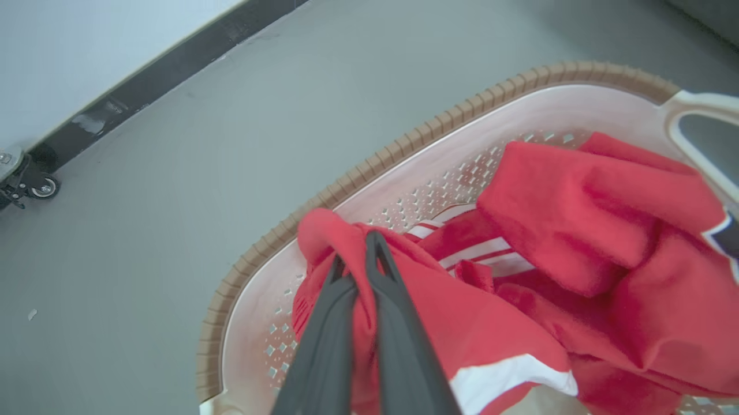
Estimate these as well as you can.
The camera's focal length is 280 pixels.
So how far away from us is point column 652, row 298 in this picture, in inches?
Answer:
around 5.2 inches
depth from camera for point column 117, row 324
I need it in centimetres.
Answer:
around 35.0 centimetres
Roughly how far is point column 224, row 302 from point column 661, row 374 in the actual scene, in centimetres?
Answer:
around 25.8 centimetres
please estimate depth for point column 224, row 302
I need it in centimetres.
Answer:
around 17.3 centimetres
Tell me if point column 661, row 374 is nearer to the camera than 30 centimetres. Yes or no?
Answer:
yes
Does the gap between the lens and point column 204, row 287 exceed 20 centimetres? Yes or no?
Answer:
yes
